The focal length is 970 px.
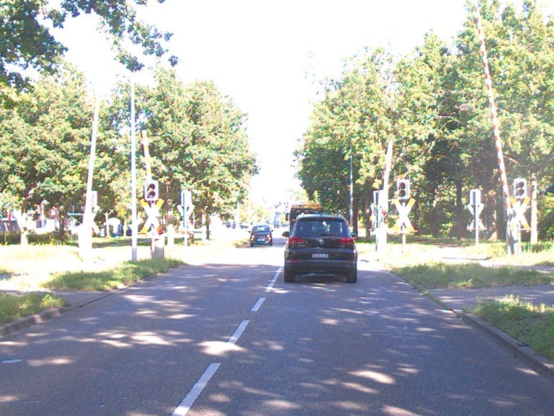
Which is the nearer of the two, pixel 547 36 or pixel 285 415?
pixel 285 415

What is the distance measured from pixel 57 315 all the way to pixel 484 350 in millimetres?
8636

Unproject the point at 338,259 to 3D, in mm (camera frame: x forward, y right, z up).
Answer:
(23054, 1472, -1161)

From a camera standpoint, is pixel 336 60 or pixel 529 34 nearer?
pixel 529 34

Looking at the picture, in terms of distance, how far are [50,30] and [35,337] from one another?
9342 mm

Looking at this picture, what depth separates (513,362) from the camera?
10.6 meters

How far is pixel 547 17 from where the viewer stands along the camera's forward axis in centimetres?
5127

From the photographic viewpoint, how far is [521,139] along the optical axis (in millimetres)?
47751

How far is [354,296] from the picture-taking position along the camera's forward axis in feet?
65.3

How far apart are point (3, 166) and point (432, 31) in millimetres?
28625

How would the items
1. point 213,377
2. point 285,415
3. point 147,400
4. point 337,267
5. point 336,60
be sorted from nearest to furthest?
point 285,415 → point 147,400 → point 213,377 → point 337,267 → point 336,60

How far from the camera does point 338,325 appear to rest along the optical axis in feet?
47.3

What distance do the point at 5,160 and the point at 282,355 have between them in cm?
4686

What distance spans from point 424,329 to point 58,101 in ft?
164

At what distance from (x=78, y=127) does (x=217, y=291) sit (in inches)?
1528

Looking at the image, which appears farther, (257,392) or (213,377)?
(213,377)

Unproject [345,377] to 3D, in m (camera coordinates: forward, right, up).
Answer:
(9.66, 0.69, -1.62)

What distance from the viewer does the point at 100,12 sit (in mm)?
18531

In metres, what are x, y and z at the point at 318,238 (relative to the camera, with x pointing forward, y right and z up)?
(23.25, 1.02, -0.70)

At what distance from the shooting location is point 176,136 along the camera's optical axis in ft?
174

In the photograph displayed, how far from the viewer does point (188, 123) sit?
53.7 metres

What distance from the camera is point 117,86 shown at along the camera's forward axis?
5828 cm

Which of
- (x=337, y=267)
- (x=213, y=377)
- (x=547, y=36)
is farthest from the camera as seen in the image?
(x=547, y=36)
